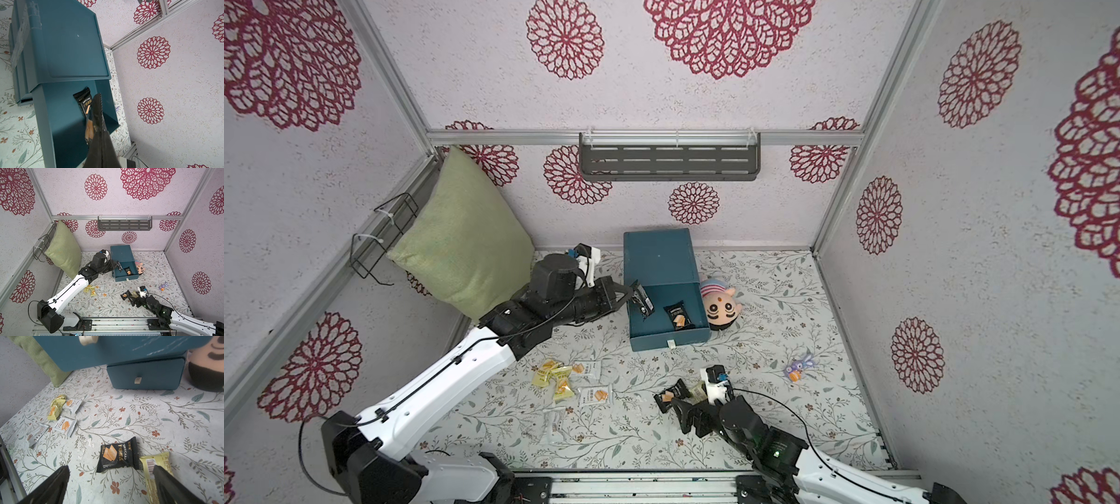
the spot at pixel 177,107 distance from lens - 0.596 m
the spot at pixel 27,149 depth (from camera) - 0.247 m
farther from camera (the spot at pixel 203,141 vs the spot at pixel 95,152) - the spot at pixel 203,141
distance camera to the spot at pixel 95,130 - 0.090 m
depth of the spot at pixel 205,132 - 0.527 m
